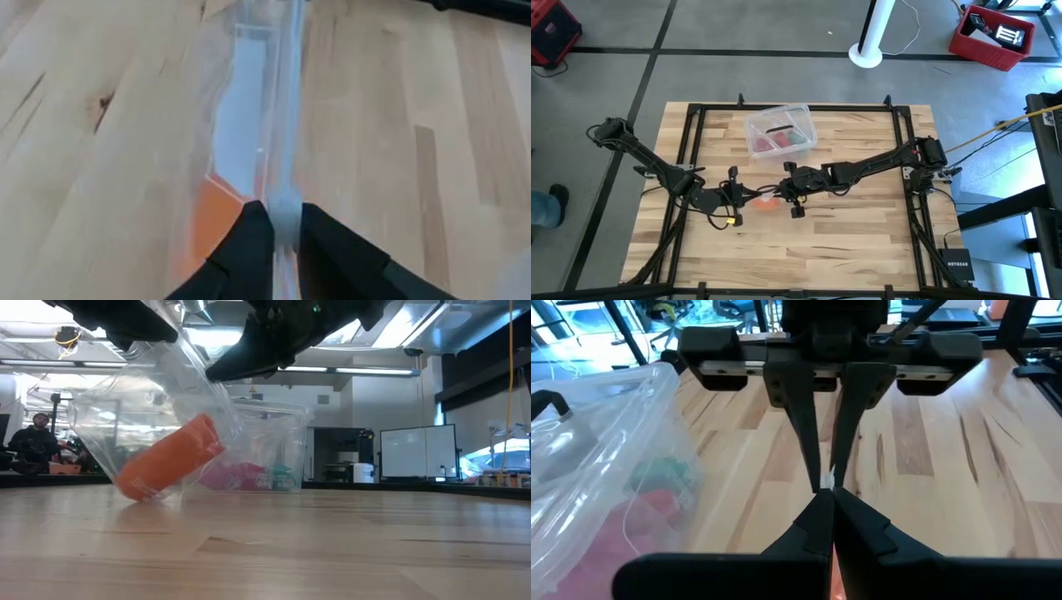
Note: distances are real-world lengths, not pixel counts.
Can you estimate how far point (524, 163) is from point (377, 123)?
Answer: 4.4 in.
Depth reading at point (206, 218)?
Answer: 10.0 in.
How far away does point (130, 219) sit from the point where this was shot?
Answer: 9.8 in.
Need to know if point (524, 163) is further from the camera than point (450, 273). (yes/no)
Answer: Yes.
